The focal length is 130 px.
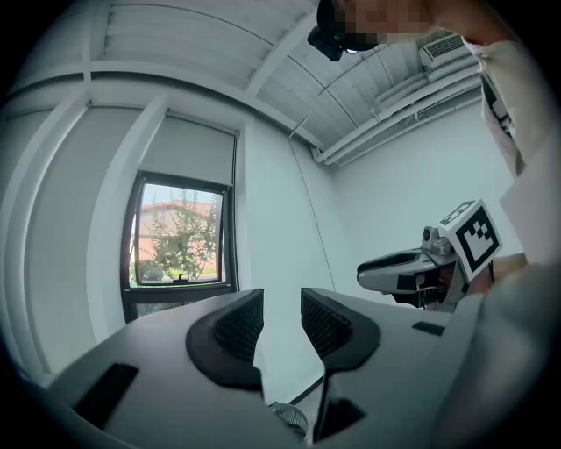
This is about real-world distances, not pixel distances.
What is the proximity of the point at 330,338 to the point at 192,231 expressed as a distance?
1195 mm

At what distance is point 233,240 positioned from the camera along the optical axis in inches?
38.80

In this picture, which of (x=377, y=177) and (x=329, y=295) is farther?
(x=377, y=177)

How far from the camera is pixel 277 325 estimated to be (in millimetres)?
746

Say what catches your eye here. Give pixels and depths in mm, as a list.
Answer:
- roller blind [193,145]: 940 mm

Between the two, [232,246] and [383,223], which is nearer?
[232,246]

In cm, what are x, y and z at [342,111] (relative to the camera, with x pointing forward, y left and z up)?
(134.1, -82.0, 148.1)

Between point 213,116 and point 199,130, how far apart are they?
210mm

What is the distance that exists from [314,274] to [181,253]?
114.1cm

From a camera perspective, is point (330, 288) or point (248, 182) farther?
point (330, 288)

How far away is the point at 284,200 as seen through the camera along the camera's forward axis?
1.145 m

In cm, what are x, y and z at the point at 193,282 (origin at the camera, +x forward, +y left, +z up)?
(92.7, 72.8, -50.0)

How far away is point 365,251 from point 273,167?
1584mm

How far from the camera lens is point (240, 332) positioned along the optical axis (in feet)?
0.246

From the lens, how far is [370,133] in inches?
55.14

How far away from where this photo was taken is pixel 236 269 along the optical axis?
927mm

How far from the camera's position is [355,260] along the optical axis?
65.86 inches

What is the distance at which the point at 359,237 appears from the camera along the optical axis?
167.8cm
